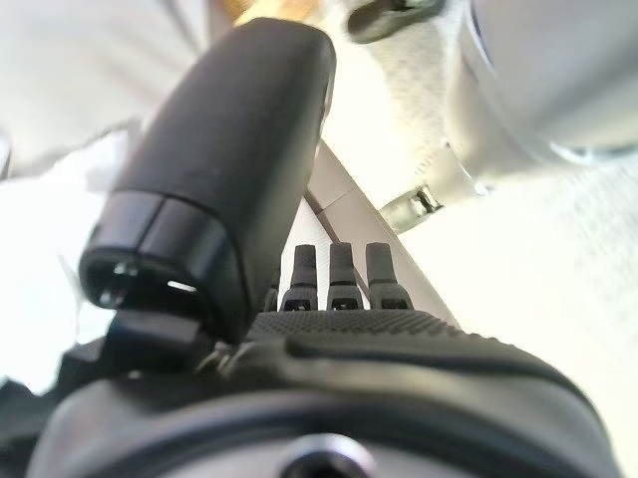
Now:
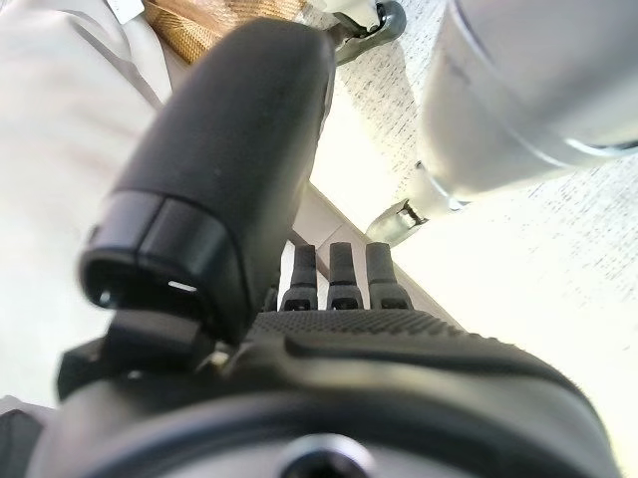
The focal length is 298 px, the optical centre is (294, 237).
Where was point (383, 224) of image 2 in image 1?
[393, 209]
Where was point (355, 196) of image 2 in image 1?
[371, 176]
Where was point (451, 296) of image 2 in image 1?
[451, 288]
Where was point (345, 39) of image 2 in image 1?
[384, 13]
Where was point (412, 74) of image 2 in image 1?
[448, 59]
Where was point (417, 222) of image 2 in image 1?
[429, 210]
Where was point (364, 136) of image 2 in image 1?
[389, 117]
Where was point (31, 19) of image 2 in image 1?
out of view
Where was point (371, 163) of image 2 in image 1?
[392, 145]
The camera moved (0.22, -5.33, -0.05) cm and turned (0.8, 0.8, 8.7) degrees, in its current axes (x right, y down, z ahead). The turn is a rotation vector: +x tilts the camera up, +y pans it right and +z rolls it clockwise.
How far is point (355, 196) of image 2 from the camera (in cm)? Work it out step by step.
Same point in image 1: (371, 176)
Lens distortion: small
With the camera's turn undone = (371, 176) rotated by (-0.8, -0.8, -8.7) degrees = (357, 170)
Disparity in y = 170 − 196 = -26 px
Pixels from centre = 170 − 237 = -67 px
Depth = (focal length × move down − pixels from centre × move ahead) ÷ disparity = (298 × (-5.33) − (-67) × (-0.05)) ÷ (-26) = (-1588.34 − 3.35) ÷ (-26) = -1591.69 ÷ (-26) = 61.2 cm
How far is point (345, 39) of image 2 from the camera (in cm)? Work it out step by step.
Same point in image 1: (384, 13)
Lens distortion: small
With the camera's turn undone = (384, 13) rotated by (-0.8, -0.8, -8.7) degrees = (345, 10)
Disparity in y = 10 − 39 = -29 px
Pixels from centre = 10 − 237 = -227 px
Depth = (focal length × move down − pixels from centre × move ahead) ÷ disparity = (298 × (-5.33) − (-227) × (-0.05)) ÷ (-29) = (-1588.34 − 11.35) ÷ (-29) = -1599.69 ÷ (-29) = 55.2 cm
